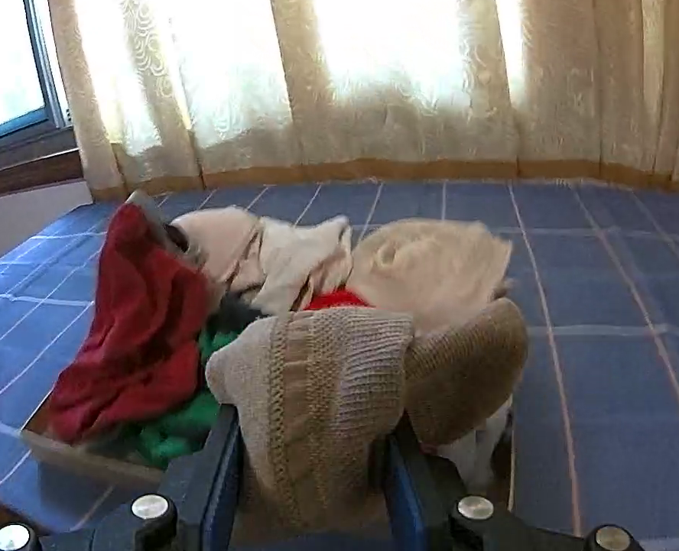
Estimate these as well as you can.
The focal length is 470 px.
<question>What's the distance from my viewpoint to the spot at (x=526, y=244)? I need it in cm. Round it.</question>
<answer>Its depth is about 47 centimeters.</answer>
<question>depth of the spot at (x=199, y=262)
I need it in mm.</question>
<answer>Approximately 336 millimeters.</answer>
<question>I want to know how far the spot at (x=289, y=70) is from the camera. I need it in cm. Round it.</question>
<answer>Looks like 63 centimeters.</answer>
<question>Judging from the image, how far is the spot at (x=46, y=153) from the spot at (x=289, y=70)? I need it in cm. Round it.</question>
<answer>About 66 centimeters apart.</answer>
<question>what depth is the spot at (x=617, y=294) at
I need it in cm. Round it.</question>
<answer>The camera is 37 centimeters from the spot at (x=617, y=294).</answer>
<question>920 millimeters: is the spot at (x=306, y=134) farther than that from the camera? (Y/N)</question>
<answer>N</answer>
